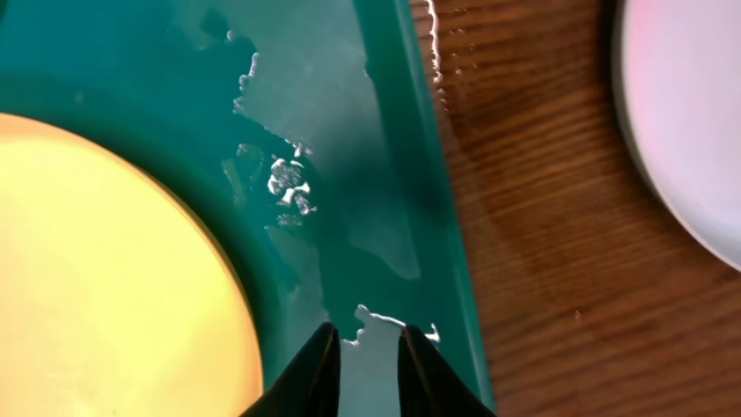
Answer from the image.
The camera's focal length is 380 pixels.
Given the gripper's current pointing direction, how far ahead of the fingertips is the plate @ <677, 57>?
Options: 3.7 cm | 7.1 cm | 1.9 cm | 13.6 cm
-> 7.1 cm
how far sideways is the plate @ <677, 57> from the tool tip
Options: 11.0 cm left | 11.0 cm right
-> 11.0 cm right
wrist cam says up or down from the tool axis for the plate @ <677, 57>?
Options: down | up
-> up
